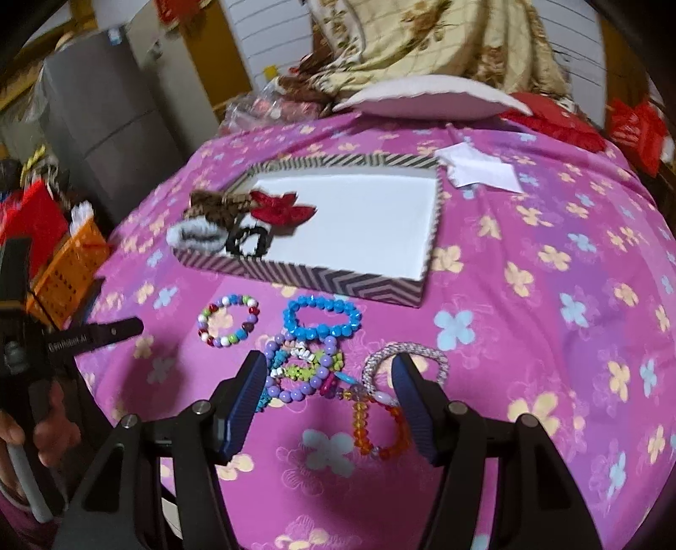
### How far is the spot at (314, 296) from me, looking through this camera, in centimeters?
About 24.6 centimeters.

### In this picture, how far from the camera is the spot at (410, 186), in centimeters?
About 32.4 centimeters.

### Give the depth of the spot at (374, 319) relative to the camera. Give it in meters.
About 0.215 meters.

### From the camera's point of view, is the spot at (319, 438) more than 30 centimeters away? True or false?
False.

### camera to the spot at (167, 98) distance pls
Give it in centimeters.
About 115.2 centimeters.

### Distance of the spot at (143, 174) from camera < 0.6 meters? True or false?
False.

